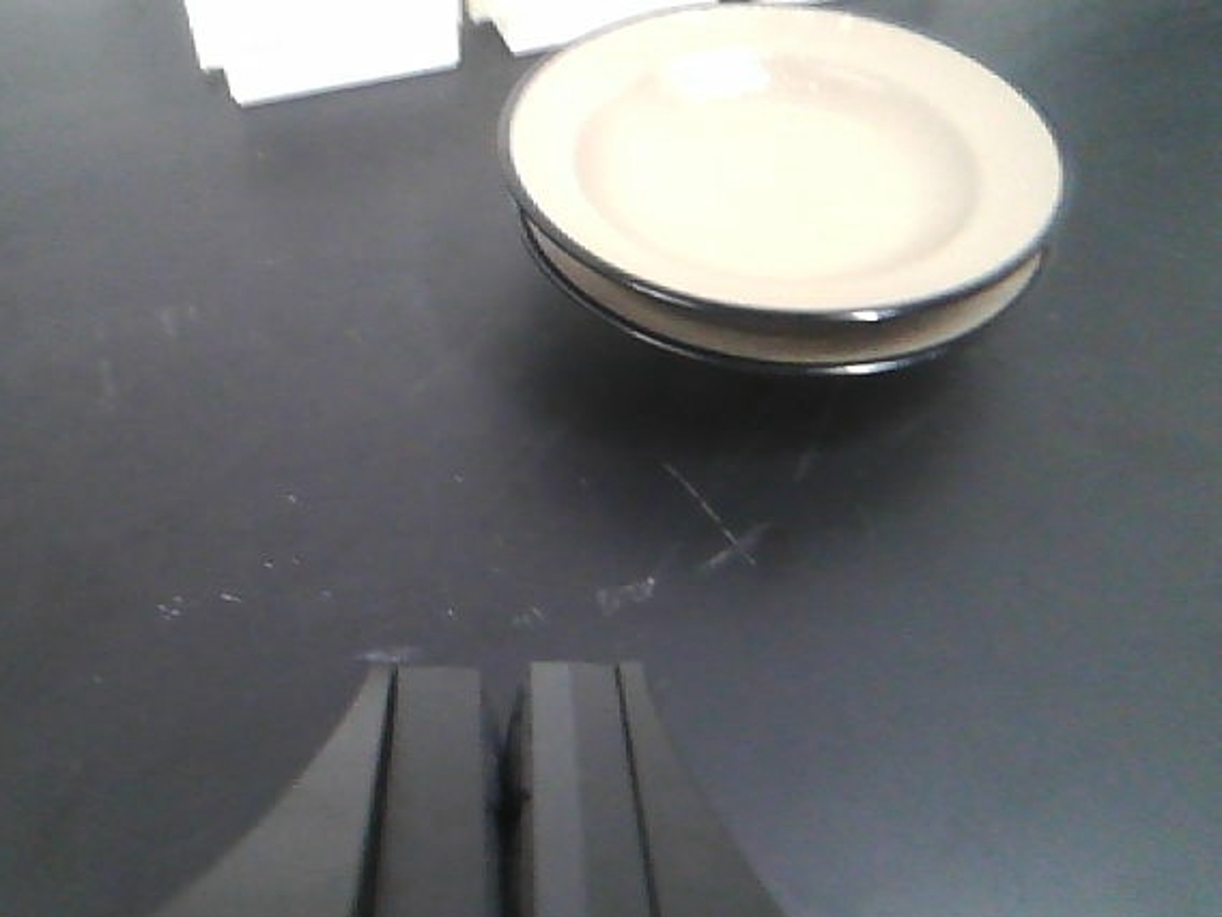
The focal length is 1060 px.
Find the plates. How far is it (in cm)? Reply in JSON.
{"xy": [782, 164], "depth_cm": 47.5}
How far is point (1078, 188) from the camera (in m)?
0.536
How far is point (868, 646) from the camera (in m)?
0.369
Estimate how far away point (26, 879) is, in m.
0.325
